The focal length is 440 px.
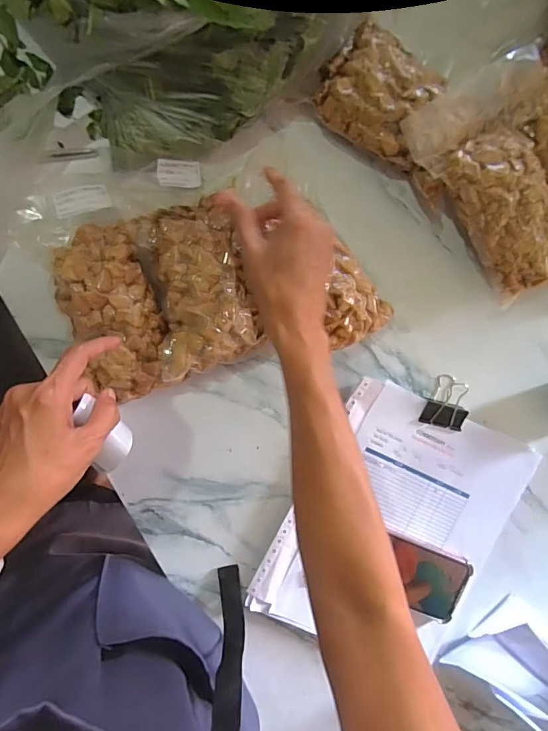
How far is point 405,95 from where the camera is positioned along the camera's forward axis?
1.363 feet

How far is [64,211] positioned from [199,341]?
6.88 inches

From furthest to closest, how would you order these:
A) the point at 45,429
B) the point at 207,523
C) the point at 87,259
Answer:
the point at 207,523 → the point at 87,259 → the point at 45,429

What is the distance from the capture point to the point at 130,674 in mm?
361

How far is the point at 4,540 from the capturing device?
10.66 inches

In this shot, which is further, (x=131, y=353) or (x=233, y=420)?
(x=233, y=420)

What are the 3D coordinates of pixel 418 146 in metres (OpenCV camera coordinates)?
(0.132, -0.199, 0.402)

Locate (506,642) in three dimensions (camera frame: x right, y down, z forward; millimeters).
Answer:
(275, 328, 521)

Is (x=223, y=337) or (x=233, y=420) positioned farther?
(x=233, y=420)

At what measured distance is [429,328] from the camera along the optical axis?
0.500 m

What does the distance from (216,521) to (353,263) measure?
1.055 feet

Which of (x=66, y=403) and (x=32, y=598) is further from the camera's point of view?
(x=32, y=598)

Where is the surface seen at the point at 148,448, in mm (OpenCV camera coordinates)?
(-138, 92, 486)

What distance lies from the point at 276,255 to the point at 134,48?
0.200m

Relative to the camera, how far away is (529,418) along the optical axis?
1.720 ft

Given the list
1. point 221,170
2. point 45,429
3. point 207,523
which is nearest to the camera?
point 45,429

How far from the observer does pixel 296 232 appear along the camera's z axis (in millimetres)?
328

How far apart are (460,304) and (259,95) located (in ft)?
0.995

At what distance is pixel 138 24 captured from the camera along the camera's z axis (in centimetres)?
32.8

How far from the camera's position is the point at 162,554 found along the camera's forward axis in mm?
502

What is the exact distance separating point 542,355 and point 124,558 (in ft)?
1.784

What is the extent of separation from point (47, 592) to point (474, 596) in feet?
1.595

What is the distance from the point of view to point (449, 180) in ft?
1.346
